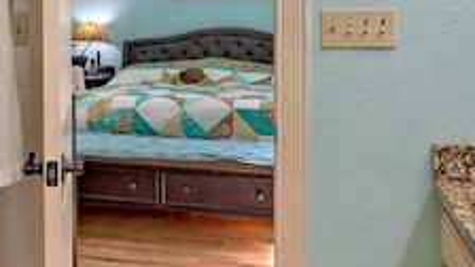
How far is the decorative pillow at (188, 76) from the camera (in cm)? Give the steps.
Edges: (161, 77), (208, 76)
True size ≈ 38.5 cm
Apparent size = √((208 − 161)² + (77 − 76)²) = 47 px
Focal length ≈ 610 px
Depth = focal length × true size ÷ apparent size = 610 × 38.5 ÷ 47 = 499.7 cm
